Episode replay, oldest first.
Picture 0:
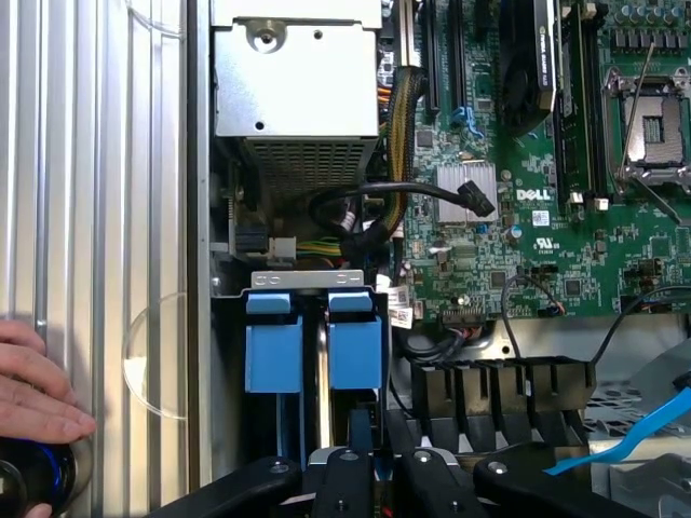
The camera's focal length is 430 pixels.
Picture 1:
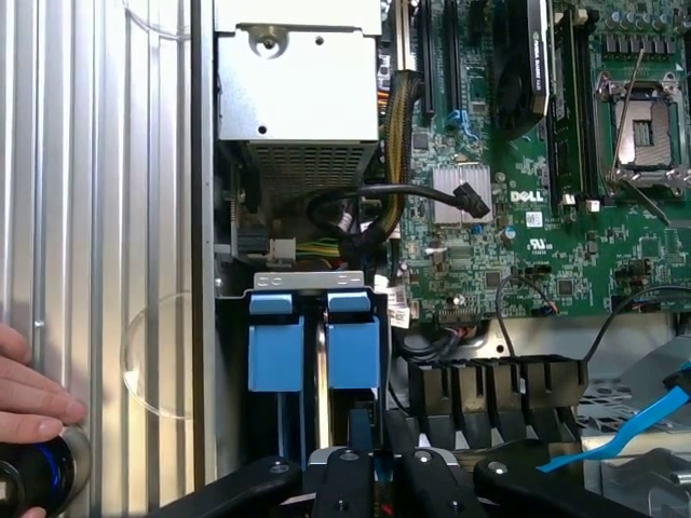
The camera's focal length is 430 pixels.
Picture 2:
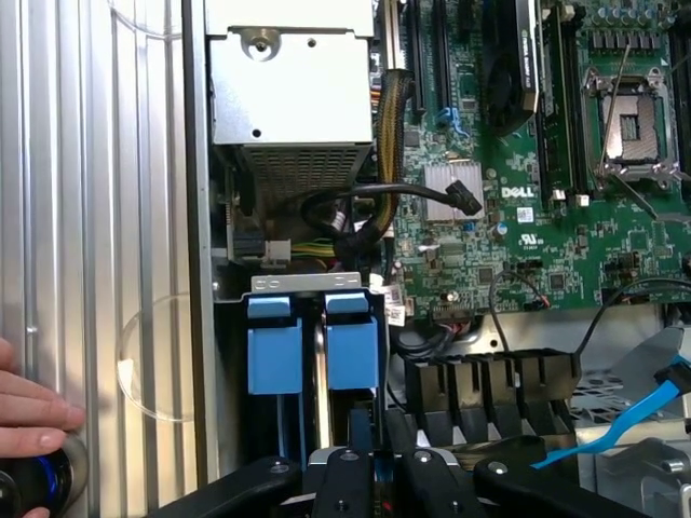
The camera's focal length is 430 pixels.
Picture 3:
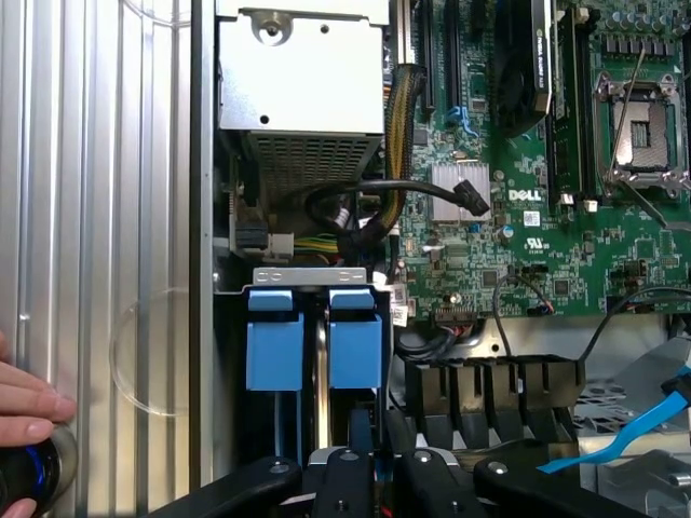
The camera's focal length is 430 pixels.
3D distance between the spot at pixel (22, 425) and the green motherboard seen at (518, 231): 13.9 inches
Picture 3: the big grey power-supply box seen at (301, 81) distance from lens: 6.4 inches
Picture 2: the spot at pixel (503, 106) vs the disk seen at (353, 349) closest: The disk seen at (353, 349)
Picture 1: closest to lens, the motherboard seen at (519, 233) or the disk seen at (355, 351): The disk
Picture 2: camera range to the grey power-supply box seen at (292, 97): 6.6 inches
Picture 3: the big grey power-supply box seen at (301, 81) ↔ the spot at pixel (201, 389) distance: 4.7 inches
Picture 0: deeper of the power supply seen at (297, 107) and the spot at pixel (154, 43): The spot at pixel (154, 43)
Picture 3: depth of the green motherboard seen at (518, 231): 12.8 inches
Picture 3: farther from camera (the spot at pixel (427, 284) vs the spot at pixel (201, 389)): The spot at pixel (427, 284)
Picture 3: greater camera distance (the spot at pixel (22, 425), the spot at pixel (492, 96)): The spot at pixel (492, 96)
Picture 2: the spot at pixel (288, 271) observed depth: 9.2 inches
